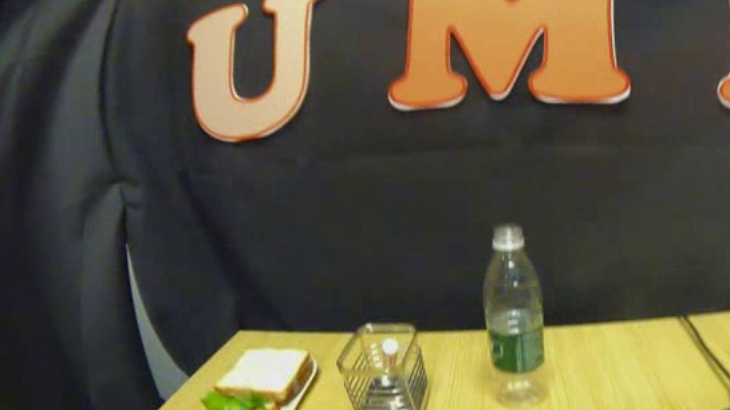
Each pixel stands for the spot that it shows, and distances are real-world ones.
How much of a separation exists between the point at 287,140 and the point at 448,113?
0.293 m

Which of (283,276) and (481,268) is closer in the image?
(481,268)

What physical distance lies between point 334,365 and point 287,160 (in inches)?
15.75

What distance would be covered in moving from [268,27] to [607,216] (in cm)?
70.5

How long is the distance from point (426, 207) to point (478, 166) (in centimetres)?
11.5

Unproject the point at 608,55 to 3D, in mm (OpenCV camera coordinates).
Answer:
(329, -267, 526)

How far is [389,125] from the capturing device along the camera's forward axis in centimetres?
69.0

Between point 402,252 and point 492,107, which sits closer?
point 492,107

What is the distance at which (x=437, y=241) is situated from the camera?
0.706m

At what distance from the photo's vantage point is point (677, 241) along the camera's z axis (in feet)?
1.770

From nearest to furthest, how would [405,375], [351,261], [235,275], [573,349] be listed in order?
[405,375], [573,349], [351,261], [235,275]

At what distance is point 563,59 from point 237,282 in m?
0.781

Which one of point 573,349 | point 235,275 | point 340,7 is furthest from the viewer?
point 235,275

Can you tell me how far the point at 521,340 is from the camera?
15.80 inches

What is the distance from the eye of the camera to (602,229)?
587mm

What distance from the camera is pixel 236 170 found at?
820 millimetres

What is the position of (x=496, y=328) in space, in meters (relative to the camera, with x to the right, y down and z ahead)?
(0.133, 0.148, 0.415)

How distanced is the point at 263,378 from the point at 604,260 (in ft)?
1.827

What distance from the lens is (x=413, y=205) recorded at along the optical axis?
0.707 m

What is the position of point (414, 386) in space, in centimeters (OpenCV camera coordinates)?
(4.3, 22.8, 44.2)

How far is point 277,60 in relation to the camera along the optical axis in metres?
0.730

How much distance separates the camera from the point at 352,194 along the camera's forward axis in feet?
2.444

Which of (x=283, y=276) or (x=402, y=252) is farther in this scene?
(x=283, y=276)
